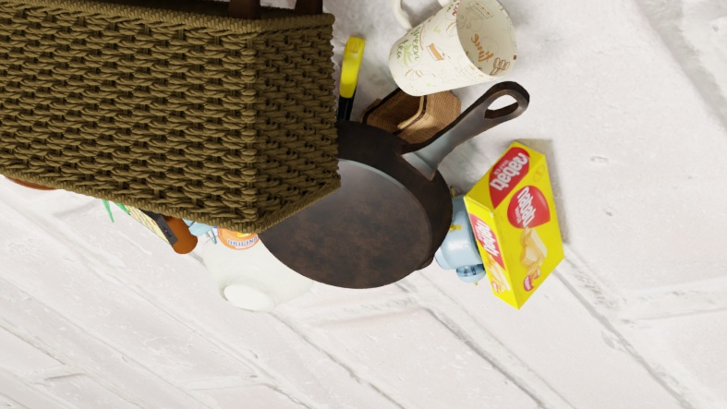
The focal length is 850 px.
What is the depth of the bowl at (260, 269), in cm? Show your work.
Edge pixels: (204, 241), (283, 303)
Physical span ≈ 15.2 cm
Span in pixels = √((283 − 204)² + (303 − 241)²) = 100 px
Distance = focal length × physical span / span in pixels = 850 × 15.2 / 100 = 129.2 cm
